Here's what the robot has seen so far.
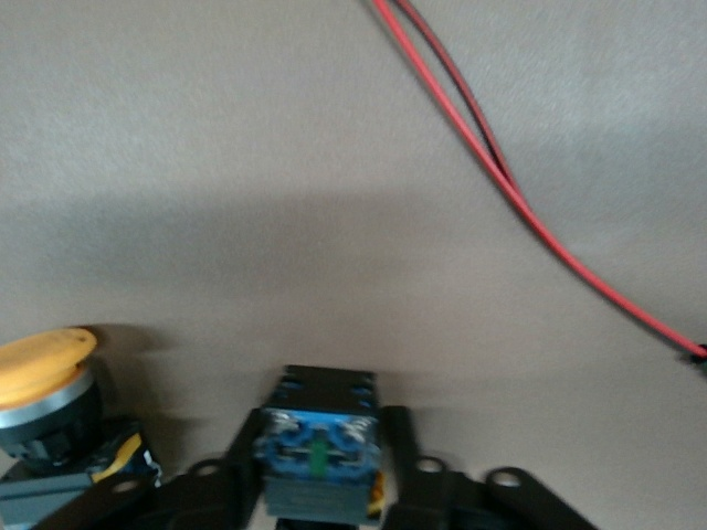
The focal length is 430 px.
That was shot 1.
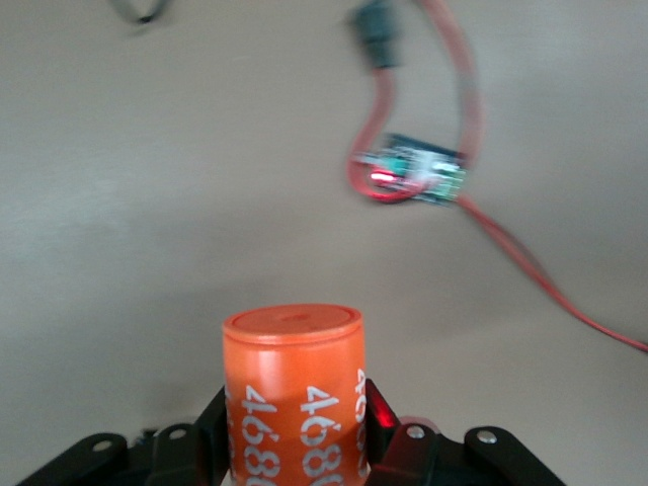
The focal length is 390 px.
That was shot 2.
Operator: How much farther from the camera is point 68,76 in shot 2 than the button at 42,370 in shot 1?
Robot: 10.9 cm
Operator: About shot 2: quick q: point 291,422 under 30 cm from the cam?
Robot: Yep
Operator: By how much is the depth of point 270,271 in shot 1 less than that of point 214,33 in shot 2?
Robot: 9.2 cm
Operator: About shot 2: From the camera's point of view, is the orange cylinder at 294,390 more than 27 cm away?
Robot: Nope
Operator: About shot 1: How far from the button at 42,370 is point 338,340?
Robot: Roughly 9.2 cm
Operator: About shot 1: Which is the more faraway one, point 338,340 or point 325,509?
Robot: Point 338,340
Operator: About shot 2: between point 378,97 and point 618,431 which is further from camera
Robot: Point 618,431
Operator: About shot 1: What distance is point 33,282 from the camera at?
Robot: Roughly 14.7 cm
